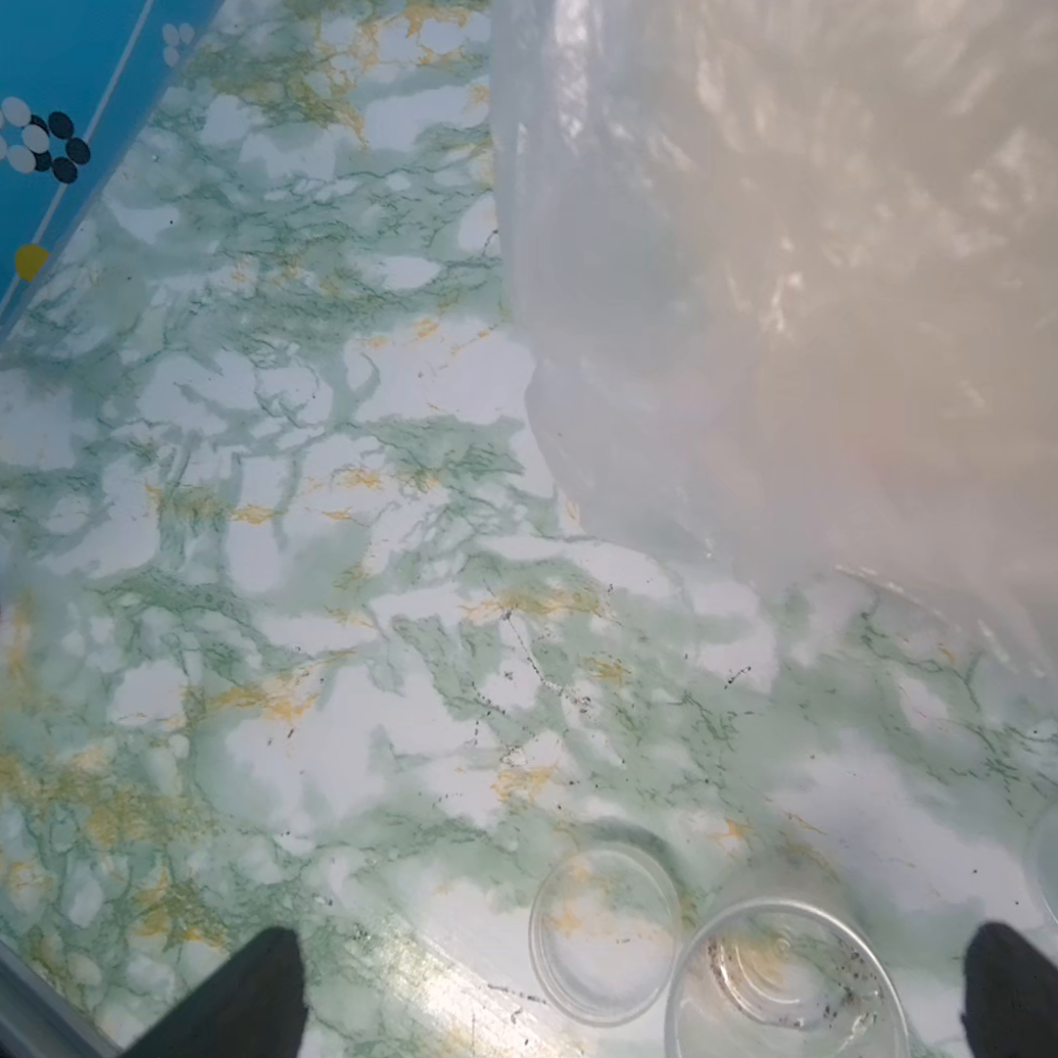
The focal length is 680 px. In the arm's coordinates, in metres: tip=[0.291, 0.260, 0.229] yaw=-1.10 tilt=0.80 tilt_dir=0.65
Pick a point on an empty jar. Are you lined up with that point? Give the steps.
Empty jar: pixel (783, 1048)
Going straight down, the gripper lands at: (706, 868)
Error right in the picture ≈ 0.029 m
Error up in the picture ≈ -0.063 m
Picture right, in the arm's axes = (cos(yaw), sin(yaw)) = (cos(-1.10), sin(-1.10)) = (0.454, -0.891)
Picture up, in the arm's axes = (-sin(yaw), cos(yaw)) = (0.891, 0.454)
Move = error right × picture right + error up × picture up = 0.029 × (0.454, -0.891) + (-0.063) × (0.891, 0.454) = (-0.043, -0.054) m
New position = tip + move = (0.291, 0.260) + (-0.043, -0.054) = (0.248, 0.206) m
Distance to move = √((-0.043)² + (-0.054)²) = 0.069 m
Lined up (within 0.02 m)? 0.069 ≥ 0.02, so no
